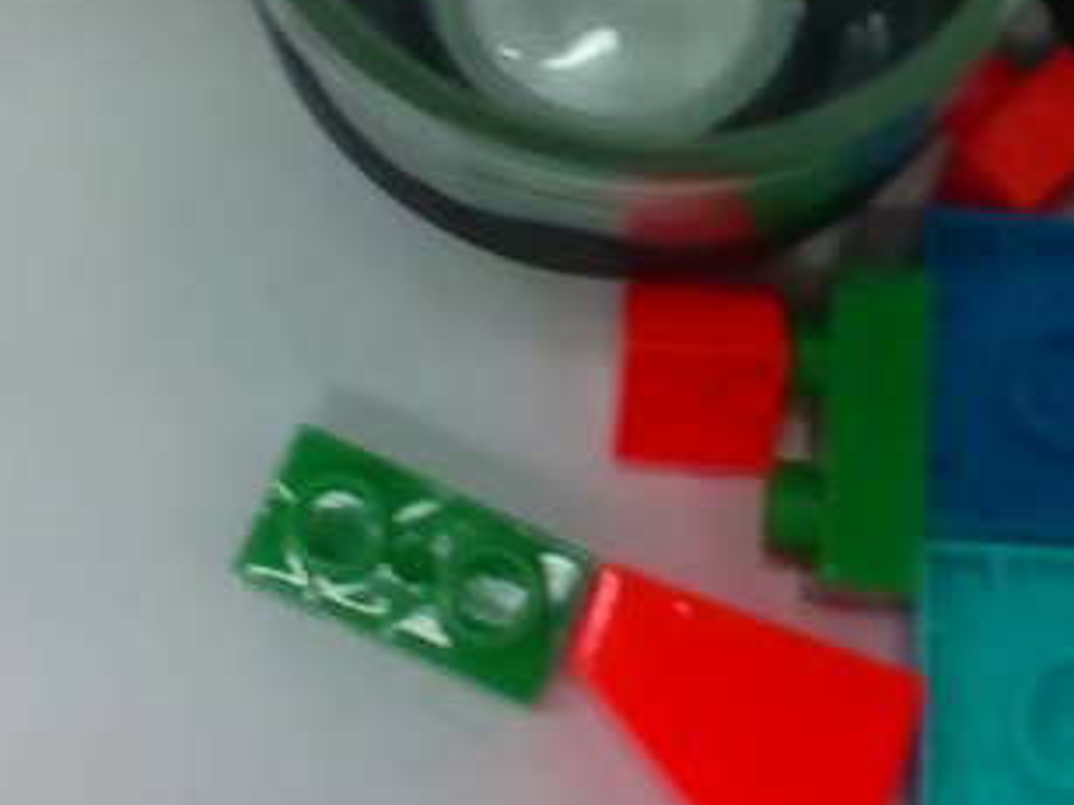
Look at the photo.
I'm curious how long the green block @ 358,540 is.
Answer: 32 millimeters.
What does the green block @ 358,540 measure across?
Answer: 15 millimeters.
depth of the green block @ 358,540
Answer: 204 millimeters.
